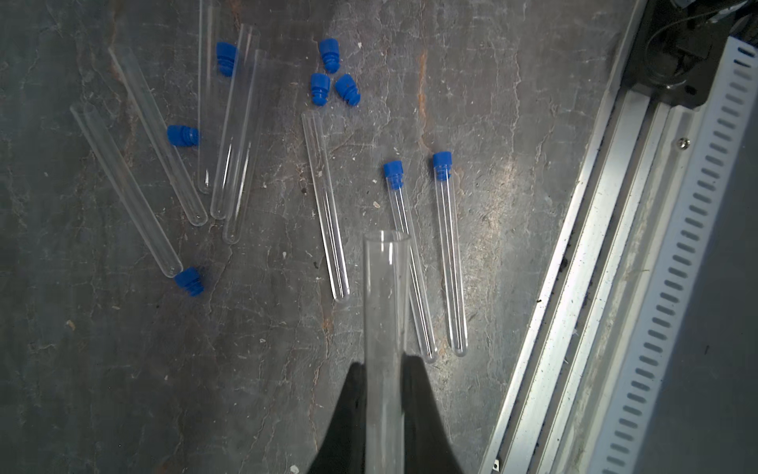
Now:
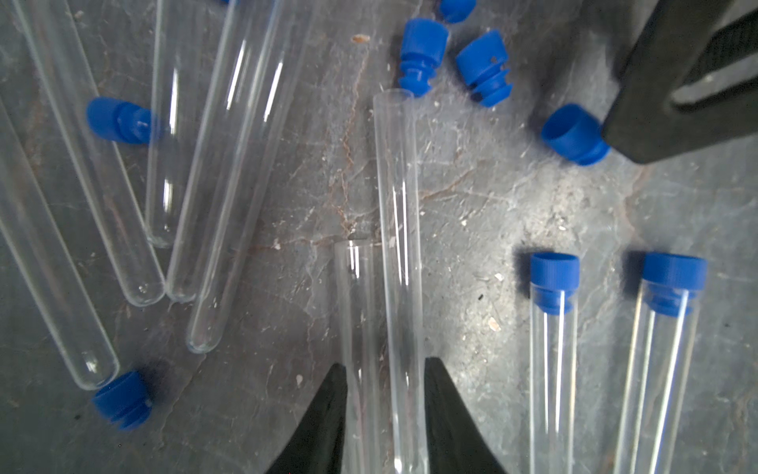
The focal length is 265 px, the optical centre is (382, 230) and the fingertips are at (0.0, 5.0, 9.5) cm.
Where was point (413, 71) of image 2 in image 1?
[317, 94]
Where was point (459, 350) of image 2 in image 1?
[362, 221]
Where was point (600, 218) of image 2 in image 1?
[413, 146]
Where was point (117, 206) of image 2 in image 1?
[179, 179]
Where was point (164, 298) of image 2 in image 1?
[209, 220]
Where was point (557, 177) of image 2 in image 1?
[391, 131]
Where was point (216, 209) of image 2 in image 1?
[232, 172]
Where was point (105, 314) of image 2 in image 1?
[173, 240]
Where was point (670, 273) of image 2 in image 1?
[438, 160]
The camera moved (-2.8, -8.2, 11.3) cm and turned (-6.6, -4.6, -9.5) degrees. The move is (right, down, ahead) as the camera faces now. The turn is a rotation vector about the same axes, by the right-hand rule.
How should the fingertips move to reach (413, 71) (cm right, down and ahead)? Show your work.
In image 1: (317, 94)
Lens distortion: small
Without the rotation = (317, 94) rotated by (6.6, 4.6, 9.5) degrees = (362, 47)
Disparity in x = 362 - 413 = -51 px
Pixels from centre = 362 - 382 = -20 px
Depth = (focal length * move right - pixels from centre * move ahead) / disparity = (265 * (-2.8) - (-20) * 11.3) / (-51) = (-742 - (-226)) / (-51) = -516 / (-51) = 10.1 cm
Right of the camera: about 1.2 cm
Down from the camera: about -5.7 cm
Offset = (right, down, depth) - fingertips = (1.2, -5.7, 10.1) - (0.0, 5.0, 9.5) = (1.2, -10.7, 0.6) cm
Would closing now pinch that exact spot? no
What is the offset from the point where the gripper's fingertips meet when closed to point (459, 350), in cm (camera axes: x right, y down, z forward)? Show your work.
In image 1: (362, 221)
Lens distortion: small
Without the rotation = (362, 221) rotated by (6.6, 4.6, 9.5) degrees = (387, 189)
Disparity in y = 189 - 350 = -161 px
Pixels from centre = 189 - 230 = -41 px
Depth = (focal length * move down - pixels from centre * move ahead) / disparity = (265 * (-8.2) - (-41) * 11.3) / (-161) = (-2173 - (-463.3)) / (-161) = -1709.7 / (-161) = 10.6 cm
Right of the camera: about 3.1 cm
Down from the camera: about 4.5 cm
Offset = (right, down, depth) - fingertips = (3.1, 4.5, 10.6) - (0.0, 5.0, 9.5) = (3.1, -0.5, 1.1) cm
Would closing now pinch that exact spot? maybe
